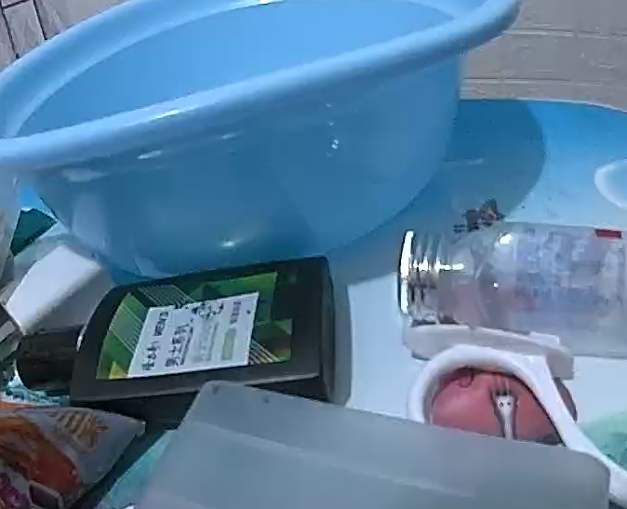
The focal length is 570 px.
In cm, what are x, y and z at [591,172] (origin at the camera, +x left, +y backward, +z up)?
(-14.4, -27.6, 4.9)

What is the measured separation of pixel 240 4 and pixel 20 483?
0.311 m

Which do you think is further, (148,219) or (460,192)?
(460,192)

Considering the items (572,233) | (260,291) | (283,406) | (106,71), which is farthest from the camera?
(106,71)

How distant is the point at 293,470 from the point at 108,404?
0.078 m

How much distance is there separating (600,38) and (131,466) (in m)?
0.758

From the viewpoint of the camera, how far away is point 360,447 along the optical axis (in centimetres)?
14.1

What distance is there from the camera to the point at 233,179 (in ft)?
0.630

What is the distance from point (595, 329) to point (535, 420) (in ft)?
0.136

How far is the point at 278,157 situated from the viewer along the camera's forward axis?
19.0 cm

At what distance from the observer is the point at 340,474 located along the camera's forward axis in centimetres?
13.6

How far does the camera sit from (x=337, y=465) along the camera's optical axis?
13.8 cm

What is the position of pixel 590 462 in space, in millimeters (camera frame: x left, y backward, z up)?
(-70, -124, -50)

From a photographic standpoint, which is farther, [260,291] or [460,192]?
[460,192]

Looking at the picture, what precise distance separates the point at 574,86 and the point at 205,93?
28.10 inches

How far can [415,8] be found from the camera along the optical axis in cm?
30.4

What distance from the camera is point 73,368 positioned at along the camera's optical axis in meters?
0.191

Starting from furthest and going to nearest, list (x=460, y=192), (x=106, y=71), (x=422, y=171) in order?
1. (x=106, y=71)
2. (x=460, y=192)
3. (x=422, y=171)

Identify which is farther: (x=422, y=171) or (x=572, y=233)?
(x=422, y=171)

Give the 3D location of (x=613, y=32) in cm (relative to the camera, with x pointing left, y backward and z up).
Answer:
(-38.9, -65.6, 32.0)

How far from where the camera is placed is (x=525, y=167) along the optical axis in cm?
28.7

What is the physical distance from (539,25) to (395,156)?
597mm

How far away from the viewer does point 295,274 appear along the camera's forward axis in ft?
0.687
